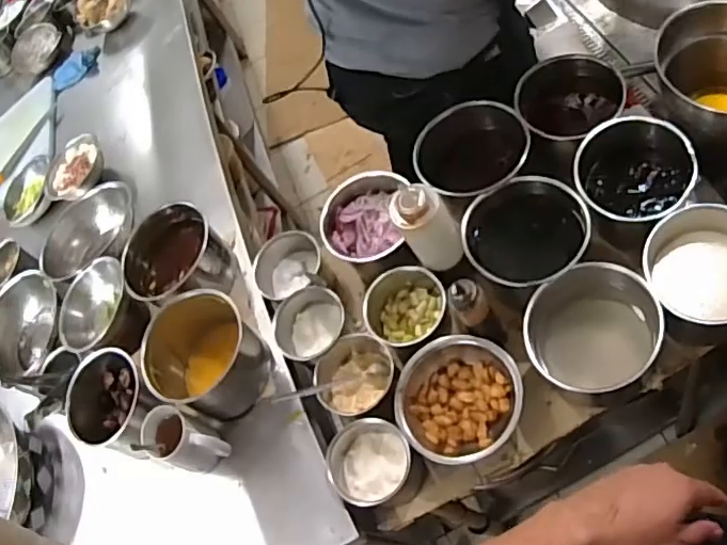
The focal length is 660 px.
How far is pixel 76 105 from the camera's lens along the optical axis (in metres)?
1.463

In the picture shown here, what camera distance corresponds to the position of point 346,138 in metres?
2.090

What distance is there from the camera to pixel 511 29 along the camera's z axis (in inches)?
38.46

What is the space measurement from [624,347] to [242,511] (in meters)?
0.571

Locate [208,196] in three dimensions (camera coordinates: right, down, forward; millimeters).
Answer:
(-278, -131, 1141)

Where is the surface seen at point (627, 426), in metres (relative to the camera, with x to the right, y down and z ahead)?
(0.555, 0.340, 1.298)

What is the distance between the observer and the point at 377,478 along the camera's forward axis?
2.755 ft

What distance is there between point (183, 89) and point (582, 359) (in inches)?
37.86

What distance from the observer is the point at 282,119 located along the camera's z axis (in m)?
2.224

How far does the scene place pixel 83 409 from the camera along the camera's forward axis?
37.56 inches

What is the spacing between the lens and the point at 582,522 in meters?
0.441

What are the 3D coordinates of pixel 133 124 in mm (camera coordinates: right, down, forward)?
(-520, -315, 1366)

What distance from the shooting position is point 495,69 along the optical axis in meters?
0.991

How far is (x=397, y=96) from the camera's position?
1008 millimetres
